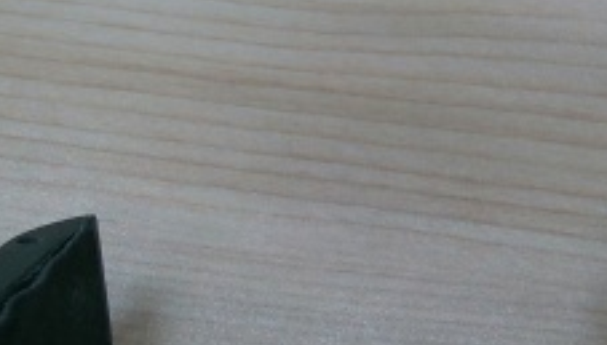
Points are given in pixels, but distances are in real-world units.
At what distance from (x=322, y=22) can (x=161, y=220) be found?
5.6cm

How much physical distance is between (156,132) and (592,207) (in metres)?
0.08

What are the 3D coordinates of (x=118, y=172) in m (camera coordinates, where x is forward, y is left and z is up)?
(0.112, 0.035, 0.000)

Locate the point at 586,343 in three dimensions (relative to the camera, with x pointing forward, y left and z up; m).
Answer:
(0.092, -0.046, -0.028)

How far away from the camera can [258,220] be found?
10.6 cm

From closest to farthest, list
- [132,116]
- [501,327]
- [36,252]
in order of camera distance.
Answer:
1. [36,252]
2. [501,327]
3. [132,116]

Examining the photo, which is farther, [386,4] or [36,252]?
[386,4]

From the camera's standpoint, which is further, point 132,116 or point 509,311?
point 132,116

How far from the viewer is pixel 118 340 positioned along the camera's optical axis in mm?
96

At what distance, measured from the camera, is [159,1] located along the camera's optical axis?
0.13 meters

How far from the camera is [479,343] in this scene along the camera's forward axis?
3.65 inches

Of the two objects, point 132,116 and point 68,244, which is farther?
point 132,116

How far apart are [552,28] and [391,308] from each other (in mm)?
73

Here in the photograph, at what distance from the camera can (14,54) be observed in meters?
0.13

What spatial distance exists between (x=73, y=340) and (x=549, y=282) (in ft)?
0.25

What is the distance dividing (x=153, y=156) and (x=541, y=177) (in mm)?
74

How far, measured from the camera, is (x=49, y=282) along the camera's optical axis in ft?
0.23

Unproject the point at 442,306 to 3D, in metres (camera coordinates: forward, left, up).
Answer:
(0.096, -0.023, -0.023)

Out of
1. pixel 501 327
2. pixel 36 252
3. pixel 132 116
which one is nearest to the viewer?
pixel 36 252

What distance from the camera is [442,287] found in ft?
0.32

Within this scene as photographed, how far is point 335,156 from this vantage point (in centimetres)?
11.2

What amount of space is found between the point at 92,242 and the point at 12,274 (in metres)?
0.01

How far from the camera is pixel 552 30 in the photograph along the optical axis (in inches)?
4.89
